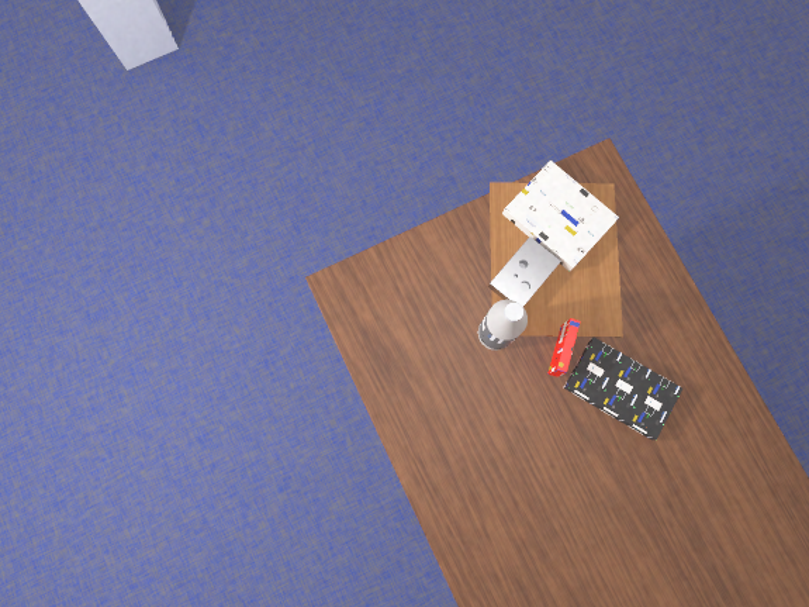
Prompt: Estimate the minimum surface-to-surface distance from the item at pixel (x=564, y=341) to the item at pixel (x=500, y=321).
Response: 8 cm.

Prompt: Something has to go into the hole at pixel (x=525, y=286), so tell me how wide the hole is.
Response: 2 cm.

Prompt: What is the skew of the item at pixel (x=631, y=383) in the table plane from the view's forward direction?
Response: 63°.

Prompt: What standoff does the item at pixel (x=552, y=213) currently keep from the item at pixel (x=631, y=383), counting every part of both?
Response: 14 cm.

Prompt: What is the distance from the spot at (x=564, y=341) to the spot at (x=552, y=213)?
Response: 26 cm.

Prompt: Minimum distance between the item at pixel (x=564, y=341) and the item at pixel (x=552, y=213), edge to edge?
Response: 11 cm.

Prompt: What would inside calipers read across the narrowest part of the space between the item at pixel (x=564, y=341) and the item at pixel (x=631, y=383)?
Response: 2 cm.

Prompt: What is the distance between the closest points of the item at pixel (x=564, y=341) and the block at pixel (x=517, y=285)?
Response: 8 cm.

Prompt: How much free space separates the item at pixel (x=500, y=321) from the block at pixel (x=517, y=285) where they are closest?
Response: 3 cm.

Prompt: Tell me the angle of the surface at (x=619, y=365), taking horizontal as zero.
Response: 0°.

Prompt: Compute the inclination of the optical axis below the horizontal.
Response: 78°.

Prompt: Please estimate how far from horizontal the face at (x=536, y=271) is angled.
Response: 0°.

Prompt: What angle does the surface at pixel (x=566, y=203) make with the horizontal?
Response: 0°.

